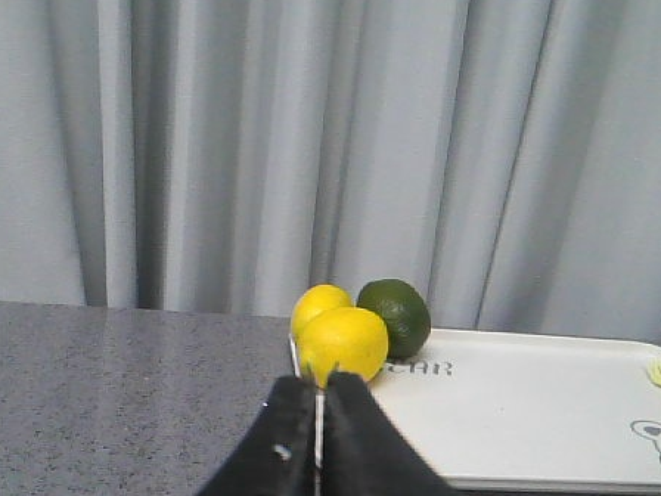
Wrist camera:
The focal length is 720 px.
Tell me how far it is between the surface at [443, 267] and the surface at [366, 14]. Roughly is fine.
0.27 m.
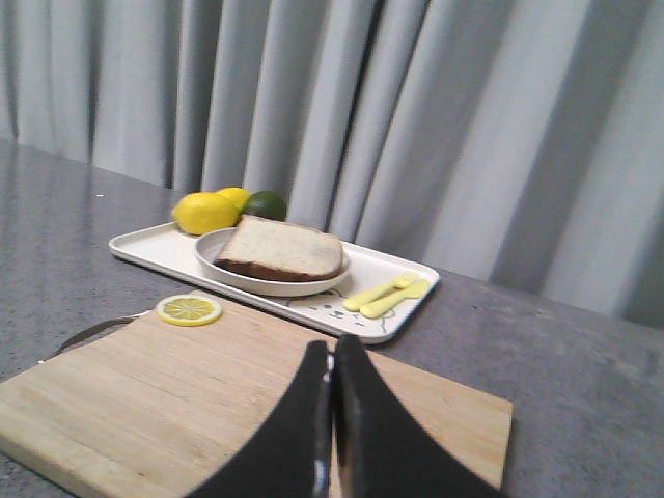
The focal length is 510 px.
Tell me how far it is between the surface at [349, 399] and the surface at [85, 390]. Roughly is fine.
0.33 m.
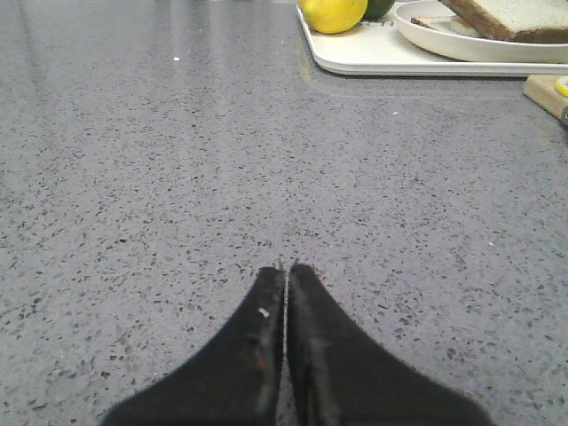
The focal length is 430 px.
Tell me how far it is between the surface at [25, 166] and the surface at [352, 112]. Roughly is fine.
0.22 m.
